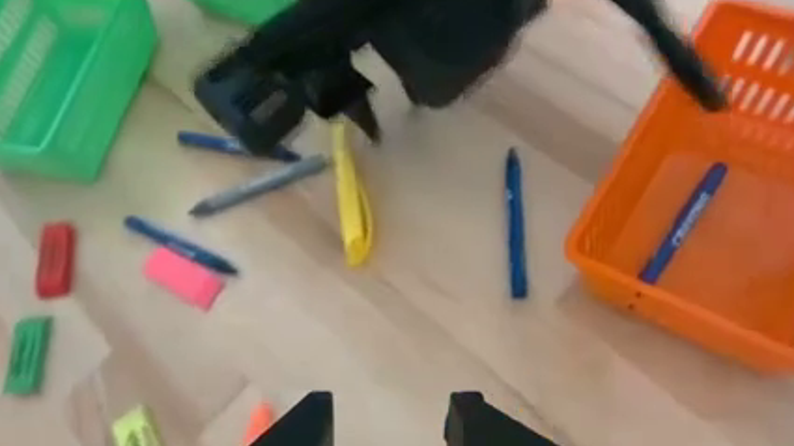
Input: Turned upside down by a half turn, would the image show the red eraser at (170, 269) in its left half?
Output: No.
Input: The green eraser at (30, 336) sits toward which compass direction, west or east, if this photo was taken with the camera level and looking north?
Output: West.
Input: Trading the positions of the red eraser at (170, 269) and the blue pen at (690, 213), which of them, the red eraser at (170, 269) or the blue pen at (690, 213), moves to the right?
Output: The red eraser.
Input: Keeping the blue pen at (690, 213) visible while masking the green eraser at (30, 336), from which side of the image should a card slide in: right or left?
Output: Left.
